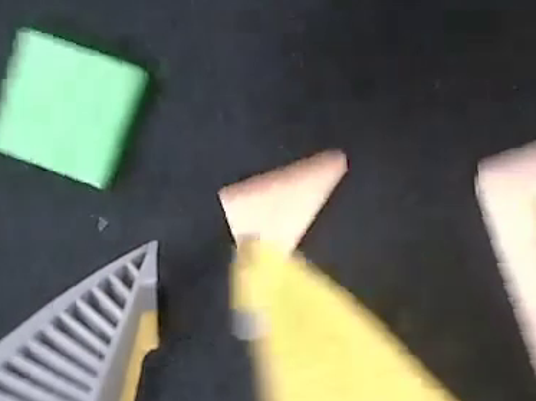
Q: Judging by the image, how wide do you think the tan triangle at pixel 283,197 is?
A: ~2.0 cm
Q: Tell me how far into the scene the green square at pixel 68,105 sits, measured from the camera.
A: ~17.0 cm
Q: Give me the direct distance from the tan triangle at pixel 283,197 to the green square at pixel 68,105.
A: ~6.2 cm
